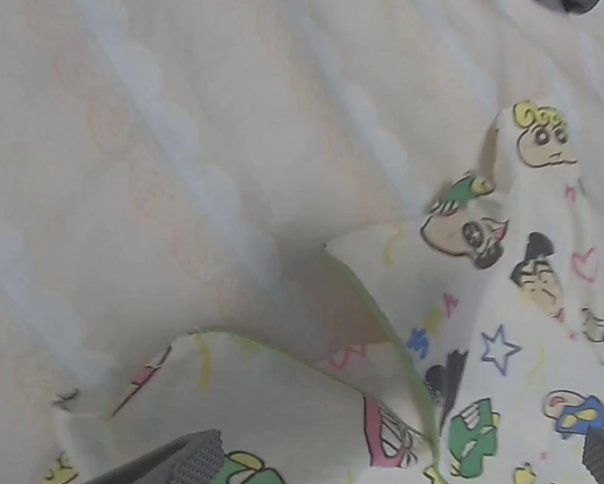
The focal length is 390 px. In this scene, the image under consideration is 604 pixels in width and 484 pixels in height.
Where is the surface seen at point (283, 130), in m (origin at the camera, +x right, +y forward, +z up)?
(-0.009, 0.161, 0.046)

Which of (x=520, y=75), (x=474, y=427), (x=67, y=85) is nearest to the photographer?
(x=67, y=85)

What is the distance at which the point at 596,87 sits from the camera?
0.784 ft

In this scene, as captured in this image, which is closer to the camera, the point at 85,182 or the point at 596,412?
the point at 85,182

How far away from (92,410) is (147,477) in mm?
78

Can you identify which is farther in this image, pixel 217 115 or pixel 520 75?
pixel 520 75

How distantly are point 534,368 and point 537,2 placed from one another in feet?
0.844

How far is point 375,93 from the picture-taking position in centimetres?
17.5

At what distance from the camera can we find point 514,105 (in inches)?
7.52

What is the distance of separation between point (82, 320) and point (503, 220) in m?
0.192

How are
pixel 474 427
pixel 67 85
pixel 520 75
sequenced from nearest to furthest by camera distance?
pixel 67 85 → pixel 474 427 → pixel 520 75

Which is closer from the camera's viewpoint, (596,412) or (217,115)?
(217,115)

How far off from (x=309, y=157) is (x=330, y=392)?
9.6 cm

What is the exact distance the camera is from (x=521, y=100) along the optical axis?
7.85 inches

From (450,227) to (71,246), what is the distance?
0.153 meters

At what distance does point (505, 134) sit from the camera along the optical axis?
191 millimetres

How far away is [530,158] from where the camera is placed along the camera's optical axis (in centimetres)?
19.2

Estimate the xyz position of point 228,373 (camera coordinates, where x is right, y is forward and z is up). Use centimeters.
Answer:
(-2.9, 14.3, -4.8)

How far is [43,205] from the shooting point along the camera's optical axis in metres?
0.134

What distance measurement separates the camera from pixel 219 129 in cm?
15.4

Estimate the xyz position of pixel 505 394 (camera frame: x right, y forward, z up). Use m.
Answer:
(0.106, 0.181, -0.084)

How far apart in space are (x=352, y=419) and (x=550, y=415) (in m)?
0.148

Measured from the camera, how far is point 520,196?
18.9cm
